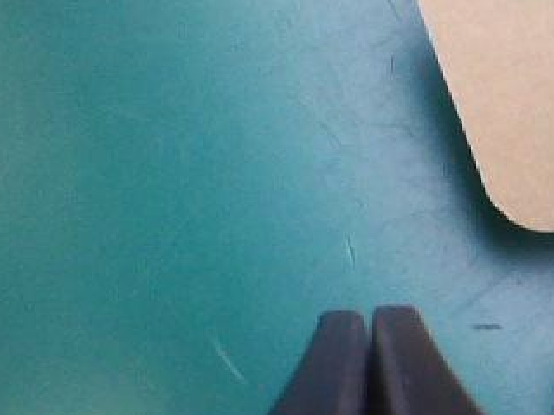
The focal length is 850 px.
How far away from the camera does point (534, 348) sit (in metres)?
0.263

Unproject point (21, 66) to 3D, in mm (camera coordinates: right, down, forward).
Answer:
(-90, -51, 314)

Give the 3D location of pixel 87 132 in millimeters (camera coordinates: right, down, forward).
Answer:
(-65, -26, 304)

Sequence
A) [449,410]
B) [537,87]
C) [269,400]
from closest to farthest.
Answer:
[449,410] < [537,87] < [269,400]

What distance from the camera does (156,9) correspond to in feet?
1.015

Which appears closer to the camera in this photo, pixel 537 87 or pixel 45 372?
pixel 537 87

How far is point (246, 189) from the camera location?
11.39 inches

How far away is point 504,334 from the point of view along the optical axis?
0.265 meters

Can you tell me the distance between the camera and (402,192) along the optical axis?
0.280 metres

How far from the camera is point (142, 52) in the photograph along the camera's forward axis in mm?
307

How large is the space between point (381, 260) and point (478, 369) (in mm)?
45

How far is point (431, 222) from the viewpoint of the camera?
0.276 meters

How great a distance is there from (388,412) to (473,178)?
19.6 cm

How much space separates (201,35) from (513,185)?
13.4cm

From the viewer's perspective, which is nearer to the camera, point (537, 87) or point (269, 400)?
point (537, 87)

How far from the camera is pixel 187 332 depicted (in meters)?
0.283

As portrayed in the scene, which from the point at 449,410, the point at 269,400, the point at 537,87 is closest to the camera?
the point at 449,410

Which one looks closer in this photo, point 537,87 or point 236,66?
point 537,87

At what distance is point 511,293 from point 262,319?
8.0cm

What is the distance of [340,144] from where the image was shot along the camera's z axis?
287 millimetres

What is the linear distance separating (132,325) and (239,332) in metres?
0.035

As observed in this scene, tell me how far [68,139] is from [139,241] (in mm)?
45

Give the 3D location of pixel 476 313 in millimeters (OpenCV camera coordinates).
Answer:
(63, 34, 268)
